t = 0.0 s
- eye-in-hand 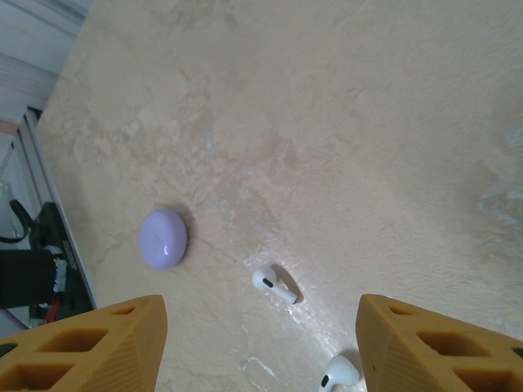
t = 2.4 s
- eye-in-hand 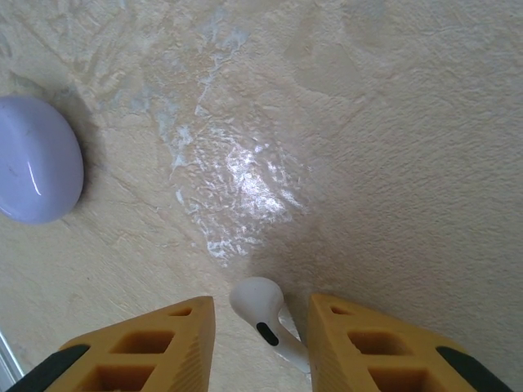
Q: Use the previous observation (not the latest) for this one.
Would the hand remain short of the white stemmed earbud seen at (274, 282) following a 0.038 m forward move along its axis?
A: Yes
